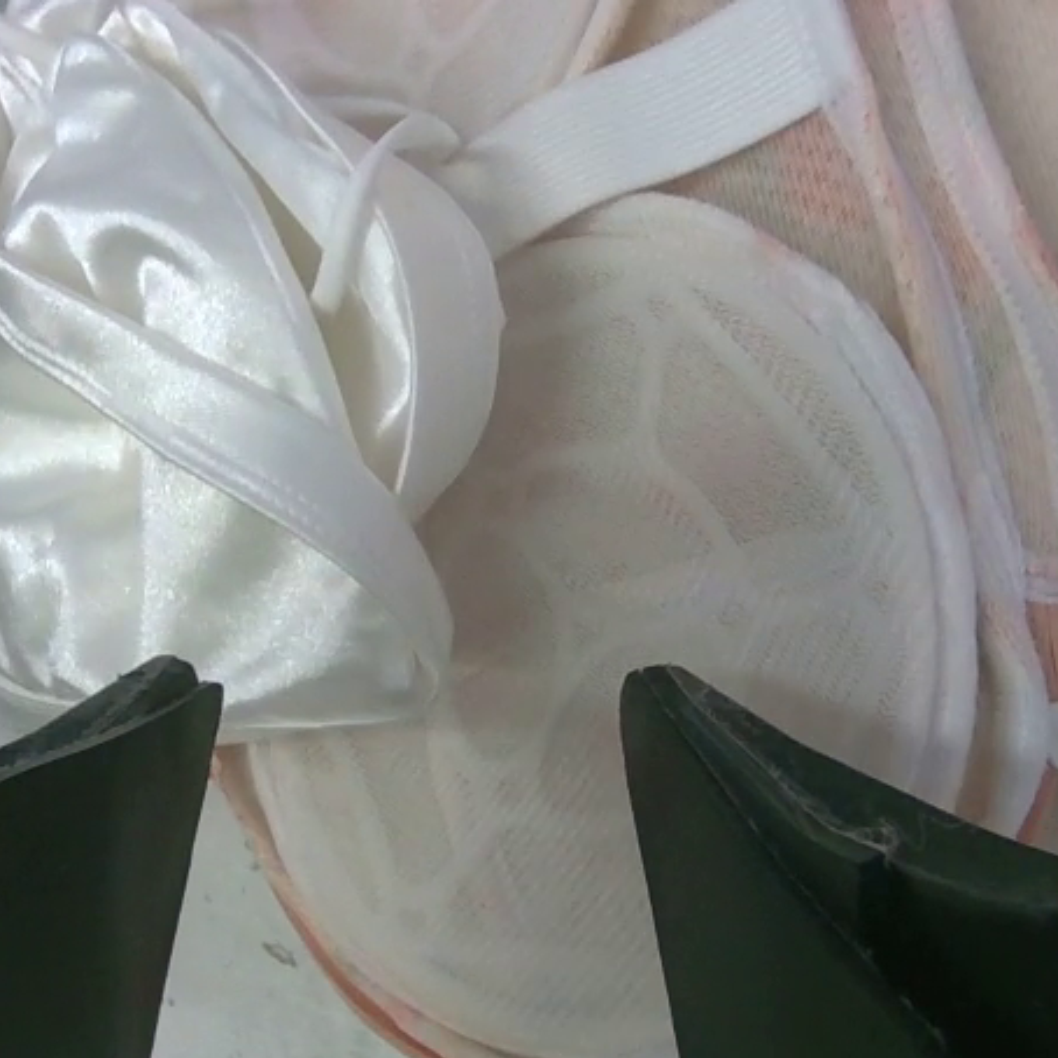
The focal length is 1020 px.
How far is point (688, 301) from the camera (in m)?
0.17
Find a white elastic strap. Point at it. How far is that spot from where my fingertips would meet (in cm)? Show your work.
Where the fingertips would meet: at (412, 682), depth ~ 14.9 cm
White elastic strap: at (711, 92), depth ~ 16.1 cm
Forward = object depth - fingertip depth = 16.1 - 14.9 = 1.2 cm
Right of the fingertips ~ 4.8 cm
Down from the fingertips ~ -9.3 cm
Distance = sqrt(forward**2 + right**2 + down**2) = sqrt(1.2**2 + 4.8**2 + (-9.3)**2) = 10.5 cm
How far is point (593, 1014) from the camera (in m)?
0.17
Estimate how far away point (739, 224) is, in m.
0.16
